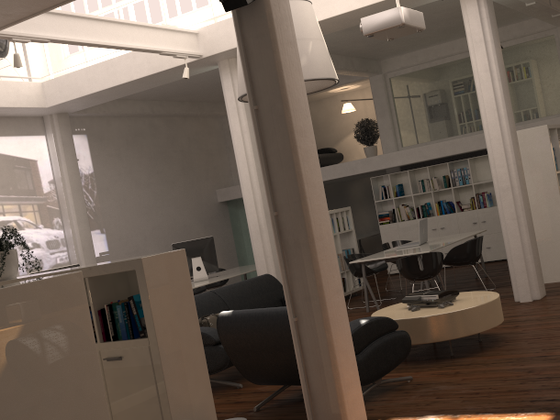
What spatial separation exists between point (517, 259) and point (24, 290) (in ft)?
28.7

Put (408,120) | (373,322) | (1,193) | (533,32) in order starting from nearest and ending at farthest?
(373,322)
(1,193)
(533,32)
(408,120)

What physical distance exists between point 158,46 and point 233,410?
6804 mm

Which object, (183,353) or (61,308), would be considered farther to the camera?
(183,353)

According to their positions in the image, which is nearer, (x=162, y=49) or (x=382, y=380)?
(x=382, y=380)

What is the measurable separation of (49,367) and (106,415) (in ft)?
2.06

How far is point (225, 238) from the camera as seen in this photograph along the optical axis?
22343mm

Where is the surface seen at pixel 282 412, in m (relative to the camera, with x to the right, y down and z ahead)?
(0.03, 2.12, 8.53)

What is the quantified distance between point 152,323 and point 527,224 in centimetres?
765

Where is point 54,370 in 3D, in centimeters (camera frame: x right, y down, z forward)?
(-153, 109, 563)

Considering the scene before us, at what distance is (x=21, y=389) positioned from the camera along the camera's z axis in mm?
5387

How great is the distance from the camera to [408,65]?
19.9m

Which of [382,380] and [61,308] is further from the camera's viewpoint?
[382,380]

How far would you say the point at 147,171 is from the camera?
20.2 m

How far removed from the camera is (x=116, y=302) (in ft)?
22.4

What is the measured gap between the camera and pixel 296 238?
23.3 feet

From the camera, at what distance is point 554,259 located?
13.8 metres

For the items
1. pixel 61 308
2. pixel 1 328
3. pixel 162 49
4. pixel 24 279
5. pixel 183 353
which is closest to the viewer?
pixel 1 328

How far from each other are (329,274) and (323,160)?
17174 mm

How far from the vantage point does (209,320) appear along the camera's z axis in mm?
11070

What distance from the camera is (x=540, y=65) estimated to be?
18.4 meters

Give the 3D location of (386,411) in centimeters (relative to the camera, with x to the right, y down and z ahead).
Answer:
(103, 193, 776)

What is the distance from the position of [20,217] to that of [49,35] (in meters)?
6.20
